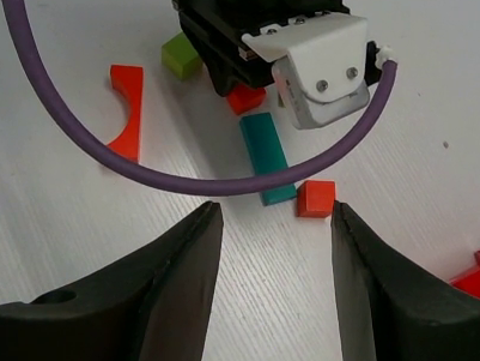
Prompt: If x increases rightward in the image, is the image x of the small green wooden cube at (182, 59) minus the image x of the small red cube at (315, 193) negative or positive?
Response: negative

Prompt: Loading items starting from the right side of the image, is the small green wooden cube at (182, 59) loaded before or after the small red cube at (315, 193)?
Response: after

